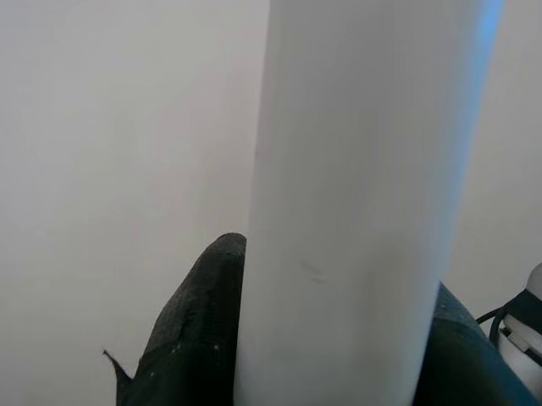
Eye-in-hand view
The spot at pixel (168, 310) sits 3 in from the camera.
